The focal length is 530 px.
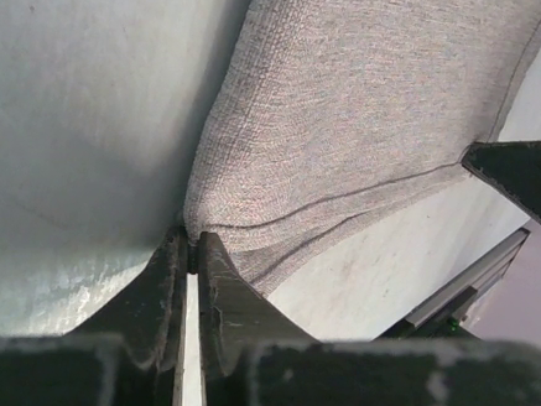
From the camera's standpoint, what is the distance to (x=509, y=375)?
0.04 m

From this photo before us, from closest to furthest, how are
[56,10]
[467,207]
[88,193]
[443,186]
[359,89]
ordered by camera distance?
1. [56,10]
2. [88,193]
3. [359,89]
4. [443,186]
5. [467,207]

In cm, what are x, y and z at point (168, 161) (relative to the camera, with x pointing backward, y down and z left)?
(-13.2, -1.0, 2.6)

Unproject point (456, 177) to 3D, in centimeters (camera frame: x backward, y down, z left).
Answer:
(-33.2, -1.6, -10.8)

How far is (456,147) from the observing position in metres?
0.30

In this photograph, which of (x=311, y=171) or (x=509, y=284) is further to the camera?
(x=509, y=284)

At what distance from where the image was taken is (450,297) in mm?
575

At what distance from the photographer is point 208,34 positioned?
120 millimetres

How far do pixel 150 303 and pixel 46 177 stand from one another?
37mm

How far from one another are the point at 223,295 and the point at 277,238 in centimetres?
9.3

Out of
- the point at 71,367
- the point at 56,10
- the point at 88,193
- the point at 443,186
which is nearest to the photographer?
the point at 71,367

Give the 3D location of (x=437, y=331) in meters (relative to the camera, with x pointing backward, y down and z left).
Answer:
(-0.541, 0.123, -0.158)

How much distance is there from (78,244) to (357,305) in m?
0.24

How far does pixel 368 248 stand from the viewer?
29.1cm

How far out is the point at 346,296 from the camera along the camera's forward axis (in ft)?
1.00

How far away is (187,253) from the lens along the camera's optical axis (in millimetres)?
132

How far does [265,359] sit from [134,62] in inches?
3.44

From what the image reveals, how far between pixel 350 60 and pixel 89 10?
0.10 m

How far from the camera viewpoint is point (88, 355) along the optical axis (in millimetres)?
33

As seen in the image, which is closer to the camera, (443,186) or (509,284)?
(443,186)

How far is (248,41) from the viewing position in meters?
0.13

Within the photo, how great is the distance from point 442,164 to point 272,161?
0.534 feet
